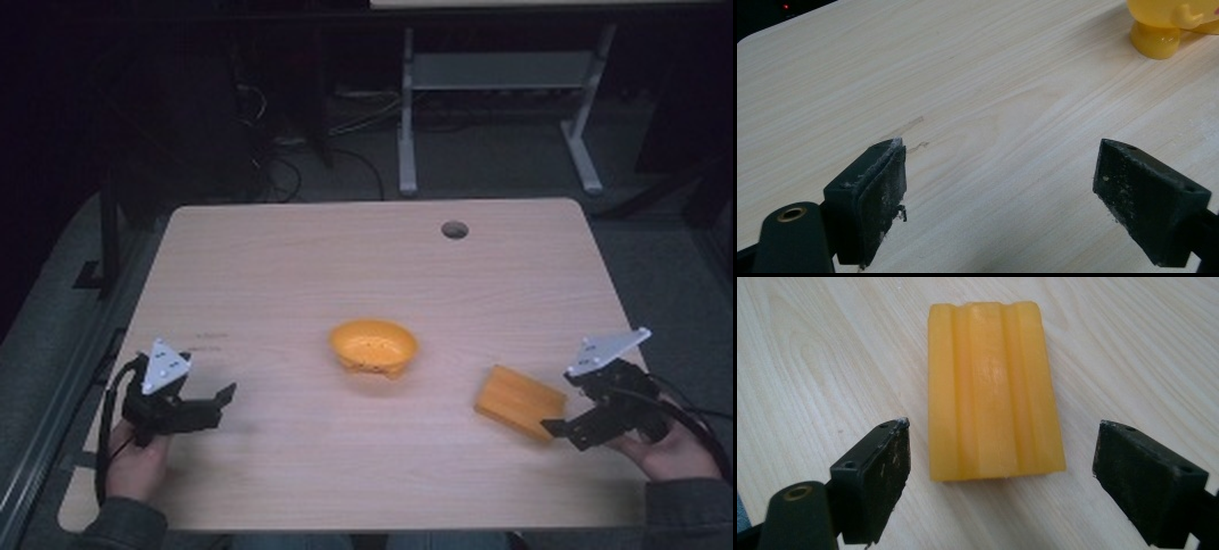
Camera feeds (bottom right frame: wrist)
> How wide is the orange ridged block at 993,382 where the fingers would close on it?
7.0 cm
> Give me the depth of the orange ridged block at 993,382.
14.0 cm
